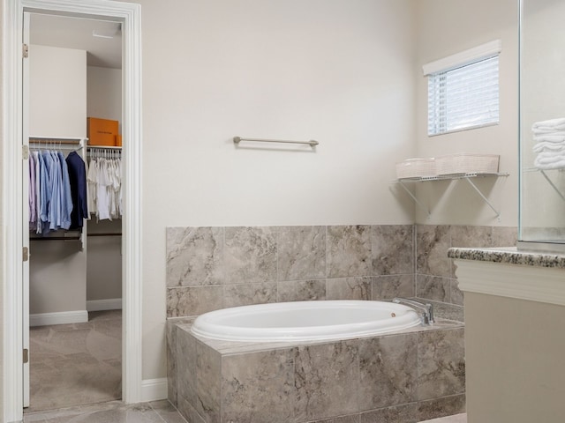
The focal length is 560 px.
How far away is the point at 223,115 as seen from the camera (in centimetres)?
360

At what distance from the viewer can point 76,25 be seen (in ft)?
16.3

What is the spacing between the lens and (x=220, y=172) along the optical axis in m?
3.59

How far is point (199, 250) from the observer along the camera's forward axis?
11.5ft

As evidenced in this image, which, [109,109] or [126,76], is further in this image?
[109,109]

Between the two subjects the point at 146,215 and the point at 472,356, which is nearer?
the point at 472,356

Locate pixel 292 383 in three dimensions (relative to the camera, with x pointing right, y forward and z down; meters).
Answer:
(0.05, 2.68, 0.82)

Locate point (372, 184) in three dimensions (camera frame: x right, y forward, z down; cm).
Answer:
(66, 410, -20)

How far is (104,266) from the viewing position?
6520mm

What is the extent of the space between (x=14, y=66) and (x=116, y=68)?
12.0 ft

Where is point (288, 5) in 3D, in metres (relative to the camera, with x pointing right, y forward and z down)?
(0.04, 3.81, -1.40)

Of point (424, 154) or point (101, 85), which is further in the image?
point (101, 85)

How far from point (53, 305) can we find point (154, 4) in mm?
3535

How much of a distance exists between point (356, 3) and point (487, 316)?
3356mm

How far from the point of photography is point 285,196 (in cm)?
379

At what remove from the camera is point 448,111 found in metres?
4.01

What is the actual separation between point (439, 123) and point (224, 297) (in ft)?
6.55

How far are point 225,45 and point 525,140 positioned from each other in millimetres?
2792

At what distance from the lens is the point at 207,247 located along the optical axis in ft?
11.5

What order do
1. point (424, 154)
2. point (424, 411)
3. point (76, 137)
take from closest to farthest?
point (424, 411), point (424, 154), point (76, 137)

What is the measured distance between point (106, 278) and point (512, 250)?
5984mm

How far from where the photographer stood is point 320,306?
12.1ft

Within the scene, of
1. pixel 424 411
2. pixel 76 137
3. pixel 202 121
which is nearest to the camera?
pixel 424 411
